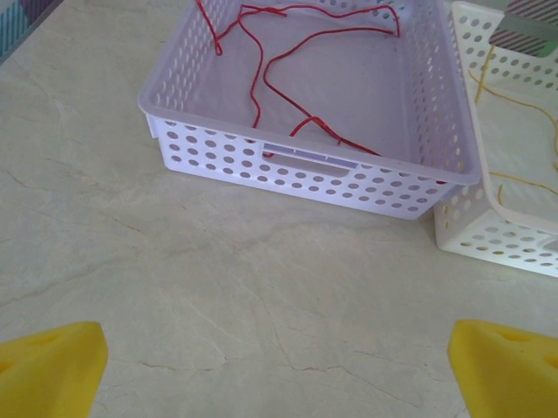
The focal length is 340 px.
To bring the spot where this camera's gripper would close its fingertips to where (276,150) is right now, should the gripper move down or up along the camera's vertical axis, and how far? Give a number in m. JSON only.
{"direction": "up", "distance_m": 0.077}

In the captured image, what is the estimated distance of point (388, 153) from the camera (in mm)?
356

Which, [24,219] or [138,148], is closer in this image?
[24,219]

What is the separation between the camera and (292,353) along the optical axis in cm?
24.5

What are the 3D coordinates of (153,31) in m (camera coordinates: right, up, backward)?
(-0.143, 0.213, -0.405)

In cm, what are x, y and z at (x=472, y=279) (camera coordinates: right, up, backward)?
(17.4, -6.1, -29.8)

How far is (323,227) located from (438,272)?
0.107 meters

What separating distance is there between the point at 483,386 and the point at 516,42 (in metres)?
0.472

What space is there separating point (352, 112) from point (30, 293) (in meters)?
0.339

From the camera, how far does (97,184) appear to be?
29.0 centimetres

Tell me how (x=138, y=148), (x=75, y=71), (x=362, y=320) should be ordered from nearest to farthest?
(x=362, y=320) → (x=138, y=148) → (x=75, y=71)

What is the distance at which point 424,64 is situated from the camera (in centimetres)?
38.0

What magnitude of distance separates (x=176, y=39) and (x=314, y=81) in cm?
17.6

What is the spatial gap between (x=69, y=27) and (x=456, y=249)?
1.547ft

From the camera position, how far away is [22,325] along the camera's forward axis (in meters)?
0.227

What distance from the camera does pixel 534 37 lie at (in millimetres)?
400

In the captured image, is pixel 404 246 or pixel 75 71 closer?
pixel 404 246

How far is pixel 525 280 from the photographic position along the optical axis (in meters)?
0.306

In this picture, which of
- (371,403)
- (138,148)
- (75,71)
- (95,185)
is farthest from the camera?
(75,71)

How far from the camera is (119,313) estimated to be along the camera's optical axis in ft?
0.787

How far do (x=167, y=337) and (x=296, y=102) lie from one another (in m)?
0.268

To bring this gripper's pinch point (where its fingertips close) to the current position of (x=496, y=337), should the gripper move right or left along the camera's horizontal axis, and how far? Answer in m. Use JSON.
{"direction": "right", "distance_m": 0.050}

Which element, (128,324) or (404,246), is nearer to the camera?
(128,324)

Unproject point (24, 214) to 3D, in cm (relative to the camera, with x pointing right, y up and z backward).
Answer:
(-19.6, -0.4, -26.6)

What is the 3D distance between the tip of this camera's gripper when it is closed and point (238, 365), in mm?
162

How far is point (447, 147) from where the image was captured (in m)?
0.293

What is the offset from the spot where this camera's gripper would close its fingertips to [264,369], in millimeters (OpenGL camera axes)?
(-7, -76, -144)
